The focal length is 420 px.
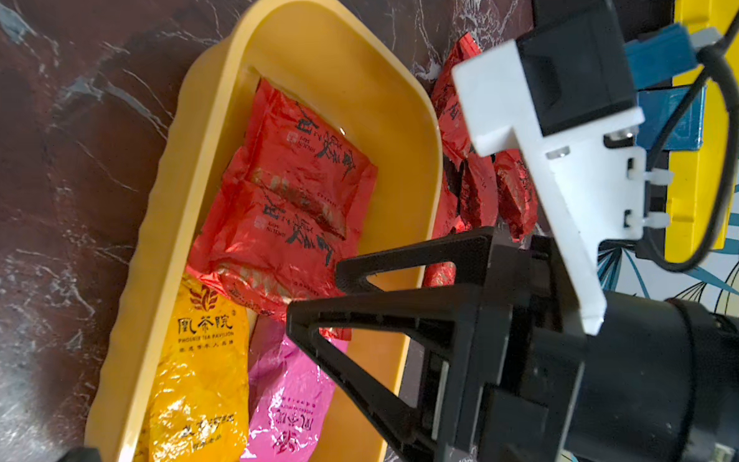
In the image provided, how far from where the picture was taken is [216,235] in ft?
0.624

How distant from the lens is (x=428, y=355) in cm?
15.2

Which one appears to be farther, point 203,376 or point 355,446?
point 355,446

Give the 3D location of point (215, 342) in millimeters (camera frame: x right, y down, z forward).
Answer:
(-73, 49, 187)

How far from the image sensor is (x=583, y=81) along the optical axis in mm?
138

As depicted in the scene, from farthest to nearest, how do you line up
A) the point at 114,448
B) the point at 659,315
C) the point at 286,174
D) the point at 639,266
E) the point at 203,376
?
the point at 639,266 > the point at 286,174 > the point at 203,376 > the point at 659,315 > the point at 114,448

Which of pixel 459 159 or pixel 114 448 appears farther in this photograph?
pixel 459 159

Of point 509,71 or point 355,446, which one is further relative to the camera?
point 355,446

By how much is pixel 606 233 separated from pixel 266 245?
134mm

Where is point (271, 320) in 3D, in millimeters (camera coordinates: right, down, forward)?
(-57, 48, 233)

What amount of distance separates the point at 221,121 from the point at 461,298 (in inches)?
3.93

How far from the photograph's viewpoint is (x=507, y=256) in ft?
0.581

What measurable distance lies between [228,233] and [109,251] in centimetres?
5.5

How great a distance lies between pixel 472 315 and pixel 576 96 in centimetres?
7.0

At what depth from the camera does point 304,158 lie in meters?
0.229

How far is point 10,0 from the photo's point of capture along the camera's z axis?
138 millimetres

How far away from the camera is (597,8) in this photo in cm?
13.4

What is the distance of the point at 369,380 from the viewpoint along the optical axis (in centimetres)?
16.8

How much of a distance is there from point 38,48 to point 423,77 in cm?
28.6

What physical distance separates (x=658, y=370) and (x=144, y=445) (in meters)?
0.188

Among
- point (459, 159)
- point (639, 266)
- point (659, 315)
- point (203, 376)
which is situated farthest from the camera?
point (639, 266)

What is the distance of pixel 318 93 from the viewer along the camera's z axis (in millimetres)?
244

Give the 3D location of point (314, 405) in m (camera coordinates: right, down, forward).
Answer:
(-0.034, 0.097, 0.246)
